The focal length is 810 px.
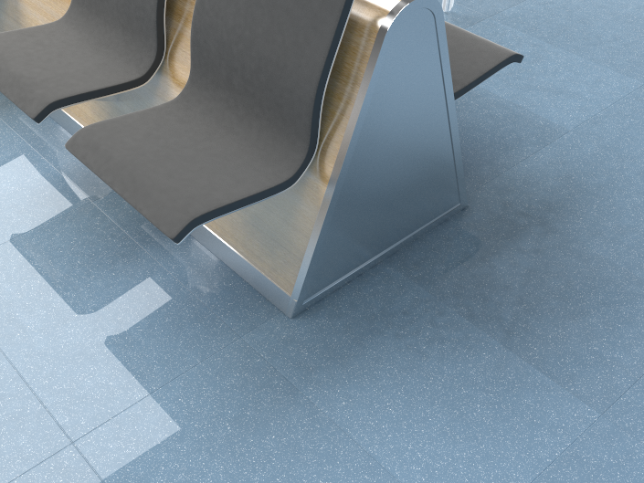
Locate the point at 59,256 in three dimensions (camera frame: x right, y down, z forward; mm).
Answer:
(-754, 43, 2291)

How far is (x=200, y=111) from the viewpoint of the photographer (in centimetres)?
218

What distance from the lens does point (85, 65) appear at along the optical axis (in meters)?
2.35

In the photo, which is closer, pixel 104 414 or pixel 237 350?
pixel 104 414

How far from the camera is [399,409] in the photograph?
1943 millimetres

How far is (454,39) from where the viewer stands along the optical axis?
2497 mm

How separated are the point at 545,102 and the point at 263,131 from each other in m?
1.38

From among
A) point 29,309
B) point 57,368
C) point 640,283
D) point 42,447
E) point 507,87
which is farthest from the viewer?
point 507,87

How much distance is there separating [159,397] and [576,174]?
154 cm

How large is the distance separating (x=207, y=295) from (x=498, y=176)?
3.46 feet

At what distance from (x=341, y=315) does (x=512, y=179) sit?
2.76 feet

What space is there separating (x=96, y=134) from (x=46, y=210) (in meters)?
0.52

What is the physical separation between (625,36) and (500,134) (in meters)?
0.99

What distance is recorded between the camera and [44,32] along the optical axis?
250cm

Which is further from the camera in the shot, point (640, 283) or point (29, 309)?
point (640, 283)

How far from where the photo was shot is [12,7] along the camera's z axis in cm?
292

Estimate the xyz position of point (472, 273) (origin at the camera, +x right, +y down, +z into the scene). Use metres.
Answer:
(0.42, 0.09, 2.31)

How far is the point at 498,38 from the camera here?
3.39 meters

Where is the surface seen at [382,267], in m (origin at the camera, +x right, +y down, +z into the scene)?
(0.17, 0.07, 2.31)

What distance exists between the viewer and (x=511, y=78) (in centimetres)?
314

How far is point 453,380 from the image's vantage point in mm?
2017

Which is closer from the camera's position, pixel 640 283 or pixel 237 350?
pixel 237 350

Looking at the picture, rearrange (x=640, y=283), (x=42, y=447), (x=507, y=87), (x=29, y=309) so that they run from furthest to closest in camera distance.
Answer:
(x=507, y=87)
(x=640, y=283)
(x=29, y=309)
(x=42, y=447)
